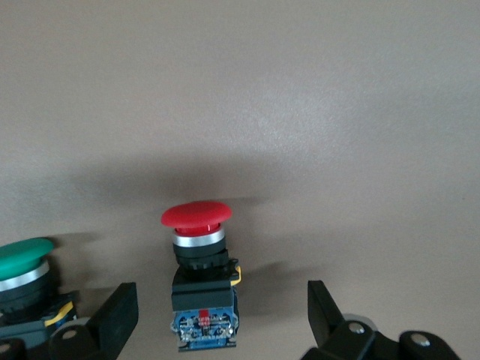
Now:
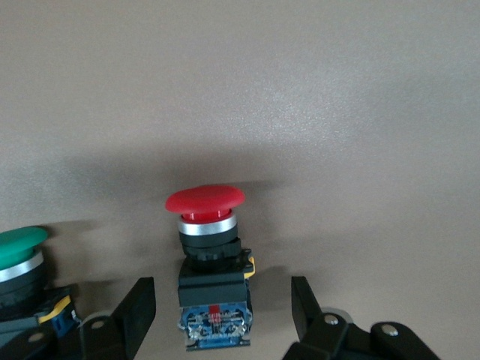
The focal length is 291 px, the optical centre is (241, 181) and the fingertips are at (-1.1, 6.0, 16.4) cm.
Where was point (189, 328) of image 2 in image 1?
[181, 330]
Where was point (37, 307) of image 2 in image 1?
[43, 312]
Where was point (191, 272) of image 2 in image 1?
[183, 280]
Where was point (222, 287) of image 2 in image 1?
[211, 293]
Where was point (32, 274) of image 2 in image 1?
[39, 281]
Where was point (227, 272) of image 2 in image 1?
[216, 280]
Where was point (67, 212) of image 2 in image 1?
[71, 225]
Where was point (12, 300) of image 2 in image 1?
[21, 305]
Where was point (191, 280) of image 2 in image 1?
[183, 287]
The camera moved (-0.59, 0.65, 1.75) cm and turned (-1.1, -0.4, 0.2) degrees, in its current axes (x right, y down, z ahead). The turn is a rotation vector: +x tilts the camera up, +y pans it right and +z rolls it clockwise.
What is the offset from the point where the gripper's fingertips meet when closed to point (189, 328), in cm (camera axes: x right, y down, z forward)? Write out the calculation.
Same point in image 1: (181, 330)
Lens distortion: small
With the camera's turn undone = (181, 330) rotated by (1.1, 0.4, -0.2) degrees = (184, 323)
Disparity in x = 184 − 189 = -5 px, too small to triangulate
Depth by eye ≈ 14.7 cm
Right of the camera = (x − centre x) × depth / focal length = (189 − 241) × 14.7 / 291 = -2.6 cm
Down from the camera = (y − centre y) × depth / focal length = (328 − 181) × 14.7 / 291 = 7.4 cm
From the fingertips = (right, down, depth) − fingertips = (-2.6, 7.4, 14.7) − (-1.1, 6.0, 16.4) = (-1.5, 1.4, -1.7) cm
Between the fingers? maybe
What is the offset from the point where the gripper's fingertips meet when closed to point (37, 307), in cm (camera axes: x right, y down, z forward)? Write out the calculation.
Same point in image 1: (43, 312)
Lens distortion: small, but the parallax is too slight for a reliable depth
Depth by eye ≈ 15.0 cm
Right of the camera = (x − centre x) × depth / focal length = (37 − 241) × 15.0 / 291 = -10.5 cm
Down from the camera = (y − centre y) × depth / focal length = (307 − 181) × 15.0 / 291 = 6.5 cm
From the fingertips = (right, down, depth) − fingertips = (-10.5, 6.5, 15.0) − (-1.1, 6.0, 16.4) = (-9.4, 0.5, -1.4) cm
Between the fingers? no
